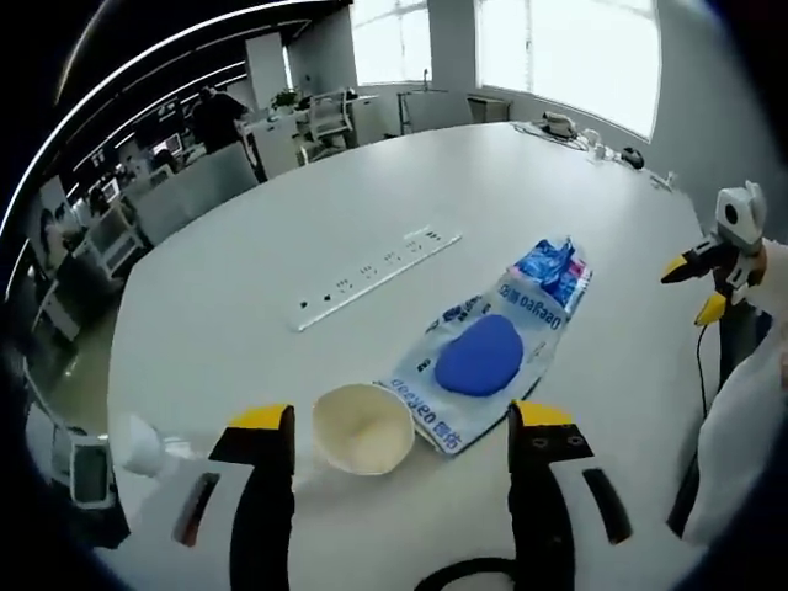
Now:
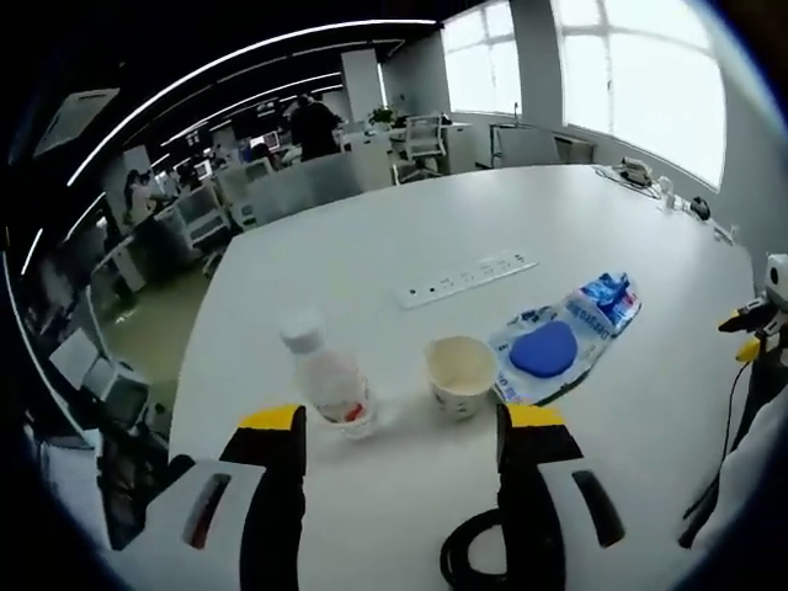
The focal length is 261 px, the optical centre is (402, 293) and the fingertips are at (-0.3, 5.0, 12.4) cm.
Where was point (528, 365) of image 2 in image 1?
[462, 383]
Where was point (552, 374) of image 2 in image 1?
[494, 390]
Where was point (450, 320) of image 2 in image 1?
[352, 338]
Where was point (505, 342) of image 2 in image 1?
[426, 358]
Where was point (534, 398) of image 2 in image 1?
[474, 431]
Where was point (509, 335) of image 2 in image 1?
[430, 346]
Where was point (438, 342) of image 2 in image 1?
[324, 399]
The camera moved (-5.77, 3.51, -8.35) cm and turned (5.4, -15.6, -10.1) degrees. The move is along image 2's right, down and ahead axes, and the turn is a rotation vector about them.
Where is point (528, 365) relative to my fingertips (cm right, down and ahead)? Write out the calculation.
Match in image 1: (462, 383)
Lens distortion: noticeable, but triangulation still works here
Corrected for the turn = (462, 383) rotated by (-5.4, 15.6, 10.1) degrees = (526, 440)
Disparity in y = 440 − 365 = 75 px
Pixels from centre = 440 − 293 = 147 px
Depth = (focal length × move down − pixels from centre × move ahead) / disparity = (261 × 3.51 − 147 × (-8.35)) / 75 = (916.11 − (-1227.45)) / 75 = 2143.56 / 75 = 28.6 cm
Right of the camera ≈ 15.6 cm
Down from the camera ≈ 8.9 cm
Offset = (right, down, depth) − fingertips = (15.6, 8.9, 28.6) − (-0.3, 5.0, 12.4) = (15.9, 3.9, 16.2) cm
If I closed now, would that point be between the fingertips? no
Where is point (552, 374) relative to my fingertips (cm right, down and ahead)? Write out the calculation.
Match in image 1: (494, 390)
Lens distortion: noticeable, but triangulation still works here
Corrected for the turn = (494, 390) rotated by (-5.4, 15.6, 10.1) degrees = (566, 461)
Disparity in y = 461 − 374 = 87 px
Pixels from centre = 461 − 293 = 168 px
Depth = (focal length × move down − pixels from centre × move ahead) / disparity = (261 × 3.51 − 168 × (-8.35)) / 87 = (916.11 − (-1402.8)) / 87 = 2318.91 / 87 = 26.7 cm
Right of the camera ≈ 18.2 cm
Down from the camera ≈ 9.9 cm
Offset = (right, down, depth) − fingertips = (18.2, 9.9, 26.7) − (-0.3, 5.0, 12.4) = (18.5, 4.9, 14.3) cm
If I closed now, would that point be between the fingertips? no
